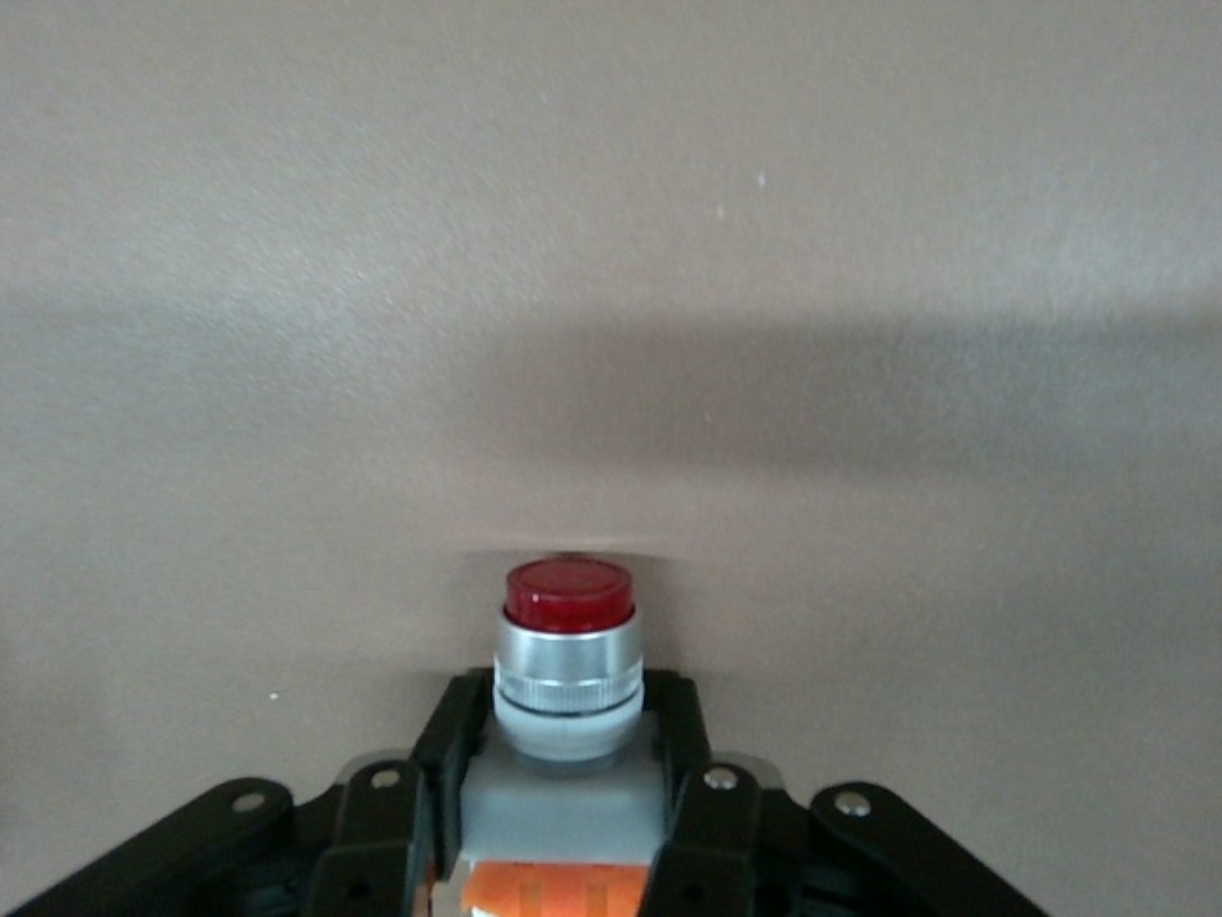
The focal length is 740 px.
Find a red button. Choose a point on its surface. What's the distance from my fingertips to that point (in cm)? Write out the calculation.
Where the fingertips would meet: at (570, 746), depth ≈ 16.4 cm
Red button: at (558, 593), depth ≈ 13.2 cm
Forward = object depth − fingertip depth = 13.2 − 16.4 = -3.2 cm
Right of the fingertips ≈ 0.0 cm
Down from the fingertips ≈ -4.0 cm
Straight-line distance = √(forward² + right² + down²) = √((-3.2)² + 0.0² + (-4.0)²) = 5.1 cm
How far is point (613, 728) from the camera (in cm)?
13.4
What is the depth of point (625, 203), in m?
0.142
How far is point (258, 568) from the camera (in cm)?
15.6
